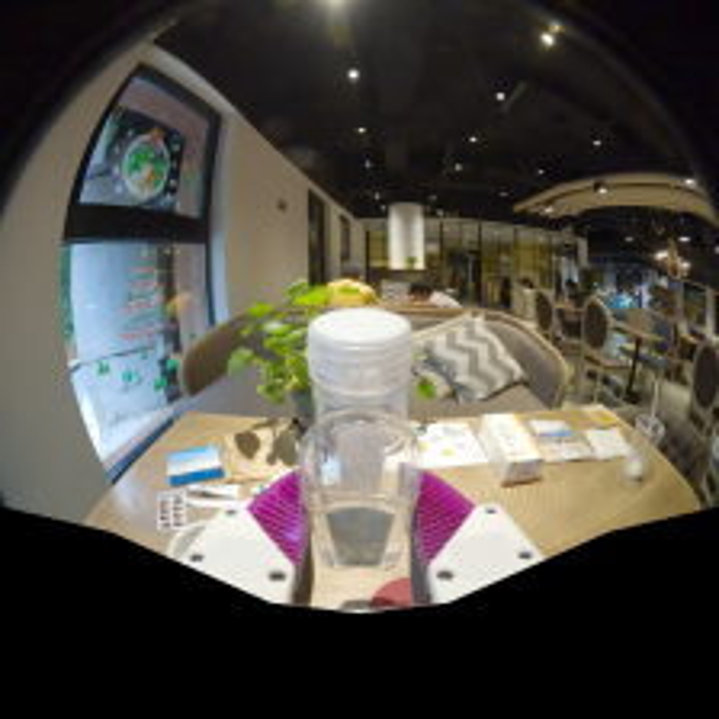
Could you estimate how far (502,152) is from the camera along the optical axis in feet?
9.099

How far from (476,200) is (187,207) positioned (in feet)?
18.757

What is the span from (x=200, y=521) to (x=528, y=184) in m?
5.638

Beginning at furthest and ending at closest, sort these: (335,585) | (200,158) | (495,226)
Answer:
(495,226) → (200,158) → (335,585)

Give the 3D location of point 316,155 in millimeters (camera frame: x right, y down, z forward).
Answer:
(-571, -2643, 2914)

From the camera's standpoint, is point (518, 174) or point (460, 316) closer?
point (460, 316)

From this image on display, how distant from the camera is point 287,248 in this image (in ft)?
8.943

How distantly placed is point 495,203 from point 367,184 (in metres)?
2.879

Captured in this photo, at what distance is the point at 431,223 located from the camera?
5.402 meters

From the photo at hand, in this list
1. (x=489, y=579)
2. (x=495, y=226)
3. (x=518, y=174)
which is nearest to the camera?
(x=489, y=579)

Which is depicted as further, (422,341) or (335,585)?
(422,341)

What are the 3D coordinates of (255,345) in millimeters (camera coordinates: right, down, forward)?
(-581, -75, 1483)

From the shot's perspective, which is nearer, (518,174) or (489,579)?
(489,579)

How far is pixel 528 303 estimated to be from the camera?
312.6 centimetres

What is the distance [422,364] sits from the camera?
1.350 m

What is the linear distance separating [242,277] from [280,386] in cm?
167.1

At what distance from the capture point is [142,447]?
95.4 cm

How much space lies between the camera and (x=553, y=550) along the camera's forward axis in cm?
22.3

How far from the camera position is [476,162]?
10.960 feet

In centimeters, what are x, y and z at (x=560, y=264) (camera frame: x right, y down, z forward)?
(481.0, -225.3, 516.7)

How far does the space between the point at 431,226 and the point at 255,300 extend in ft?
15.570

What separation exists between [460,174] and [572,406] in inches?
166.86

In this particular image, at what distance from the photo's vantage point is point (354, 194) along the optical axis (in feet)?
15.426
